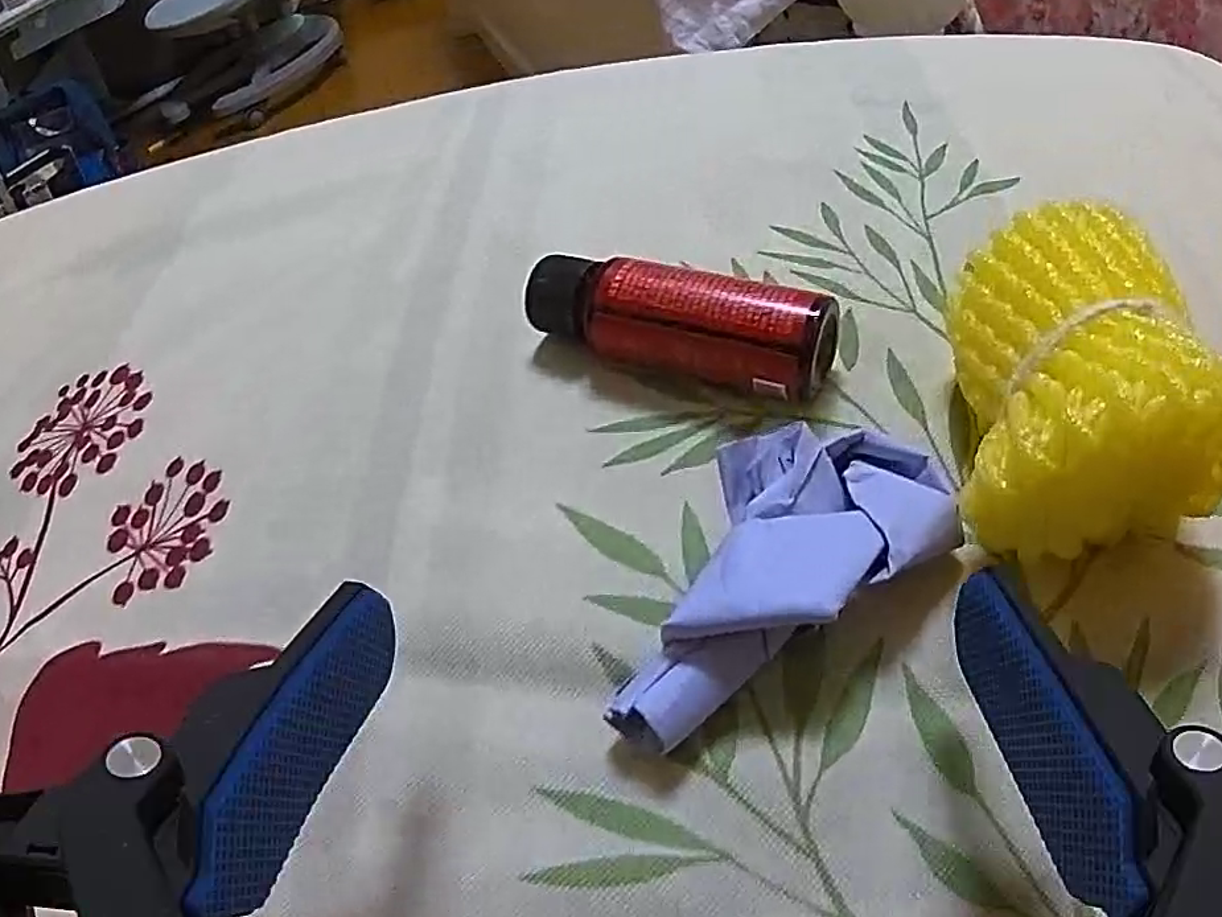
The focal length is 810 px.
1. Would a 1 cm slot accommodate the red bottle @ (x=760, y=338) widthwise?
No.
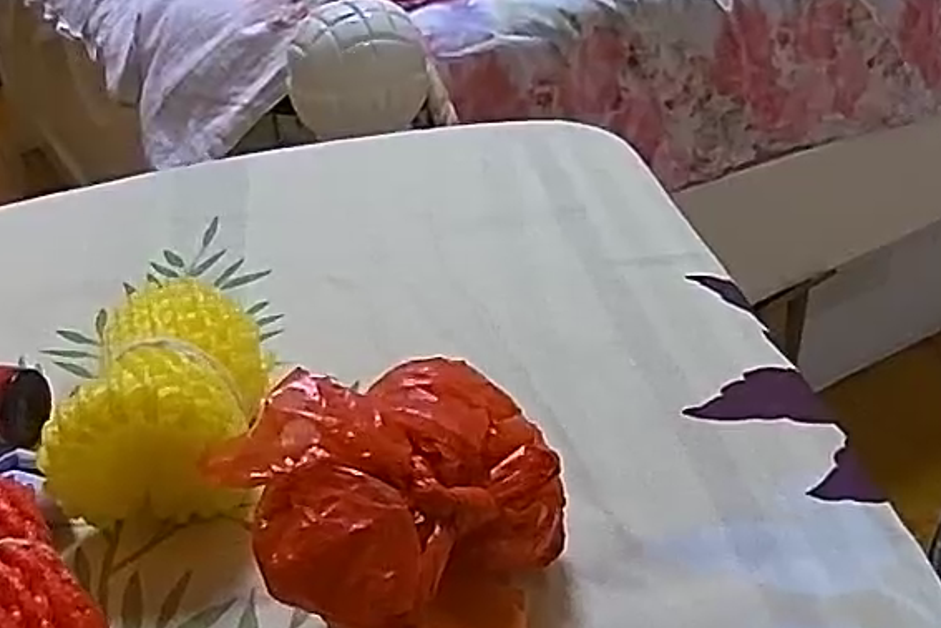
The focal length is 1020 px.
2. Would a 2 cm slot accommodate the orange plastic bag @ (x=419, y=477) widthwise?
No.
